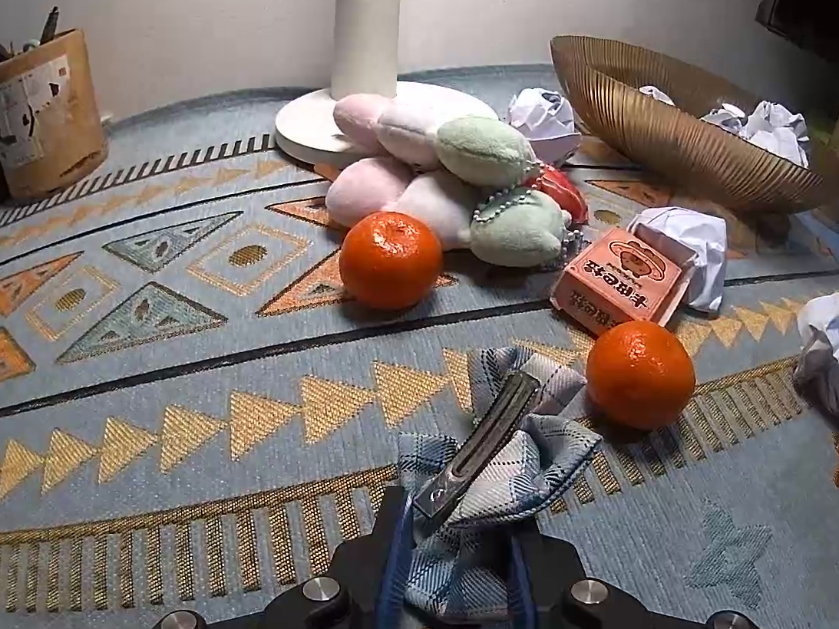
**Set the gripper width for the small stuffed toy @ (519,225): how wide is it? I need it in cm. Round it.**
4

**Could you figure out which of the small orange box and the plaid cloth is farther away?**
small orange box

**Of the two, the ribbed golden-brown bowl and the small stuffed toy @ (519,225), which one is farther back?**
ribbed golden-brown bowl

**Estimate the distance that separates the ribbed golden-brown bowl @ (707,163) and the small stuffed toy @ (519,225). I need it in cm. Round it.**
15

